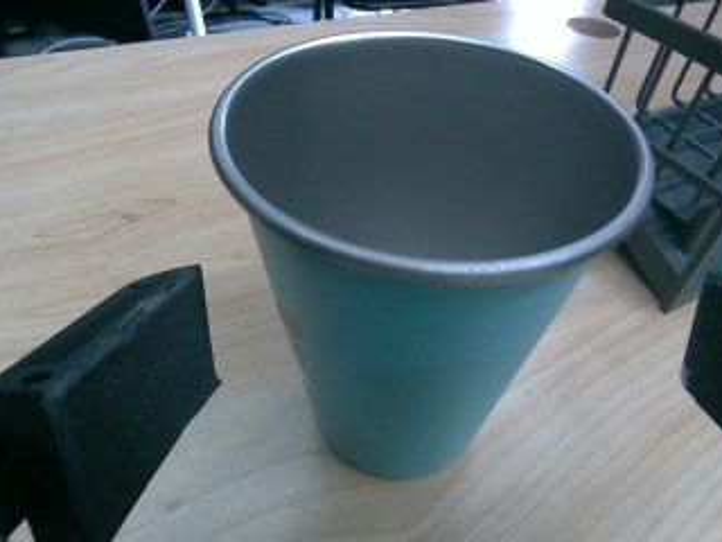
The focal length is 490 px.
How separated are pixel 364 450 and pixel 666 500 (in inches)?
4.04

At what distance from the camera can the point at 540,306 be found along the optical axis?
0.275ft

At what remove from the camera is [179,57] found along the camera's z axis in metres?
0.363

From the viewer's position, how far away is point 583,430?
0.169 meters

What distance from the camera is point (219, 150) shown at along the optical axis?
8.4cm

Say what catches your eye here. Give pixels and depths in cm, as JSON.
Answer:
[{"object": "teal cup", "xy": [432, 281], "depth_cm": 6.9}]

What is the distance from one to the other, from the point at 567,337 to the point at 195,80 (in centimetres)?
29.0

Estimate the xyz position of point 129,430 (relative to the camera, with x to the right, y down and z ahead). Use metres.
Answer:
(-0.030, 0.021, 0.067)

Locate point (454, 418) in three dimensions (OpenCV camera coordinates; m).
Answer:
(0.023, 0.037, 0.119)

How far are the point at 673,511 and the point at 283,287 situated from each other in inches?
5.87

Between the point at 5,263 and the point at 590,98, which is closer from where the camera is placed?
the point at 590,98

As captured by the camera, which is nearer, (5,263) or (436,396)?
(436,396)

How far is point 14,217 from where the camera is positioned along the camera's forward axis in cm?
24.2

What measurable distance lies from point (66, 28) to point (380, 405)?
6.219ft

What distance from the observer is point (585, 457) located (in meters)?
0.162

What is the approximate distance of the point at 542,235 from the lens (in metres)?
0.128

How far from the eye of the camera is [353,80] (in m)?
0.126

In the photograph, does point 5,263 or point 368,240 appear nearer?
point 368,240
